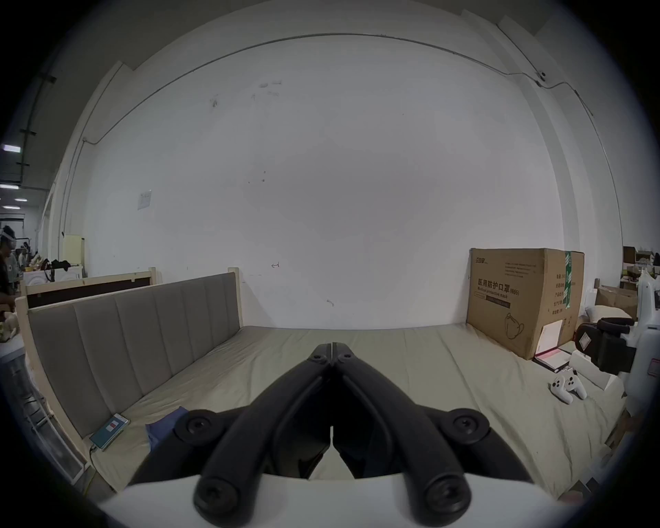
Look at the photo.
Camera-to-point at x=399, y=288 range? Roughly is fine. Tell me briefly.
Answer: Maybe 112 cm.
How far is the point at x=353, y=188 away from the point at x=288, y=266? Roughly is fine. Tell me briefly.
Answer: Roughly 60 cm in a straight line.
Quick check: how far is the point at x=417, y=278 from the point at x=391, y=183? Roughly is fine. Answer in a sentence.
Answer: My estimate is 60 cm.
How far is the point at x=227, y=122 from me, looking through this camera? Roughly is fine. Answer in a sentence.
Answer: The camera is 111 cm from the point at x=227, y=122.
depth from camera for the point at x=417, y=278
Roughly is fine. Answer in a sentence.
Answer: The depth is 111 cm.
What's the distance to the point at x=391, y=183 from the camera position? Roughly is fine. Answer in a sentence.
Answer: Its depth is about 108 cm.
